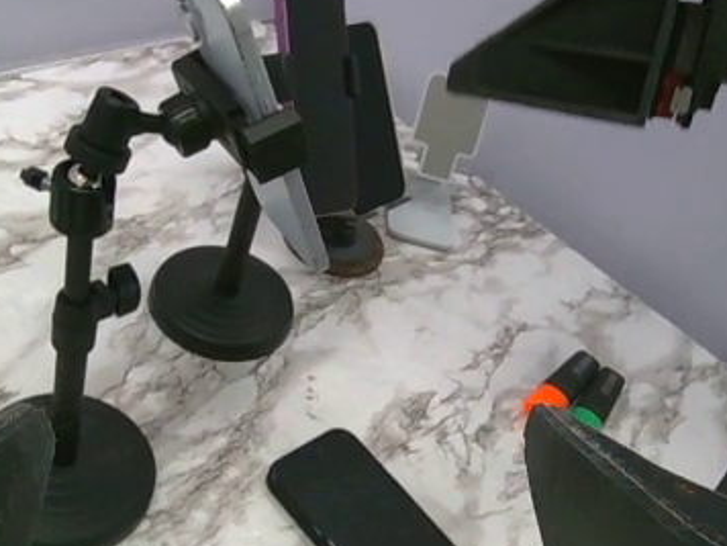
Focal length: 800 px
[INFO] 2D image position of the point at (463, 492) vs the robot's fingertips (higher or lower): Lower.
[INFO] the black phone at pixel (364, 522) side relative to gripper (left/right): Right.
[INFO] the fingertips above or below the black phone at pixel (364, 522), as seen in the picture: Above.
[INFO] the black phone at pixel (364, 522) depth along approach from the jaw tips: 5.9 in.
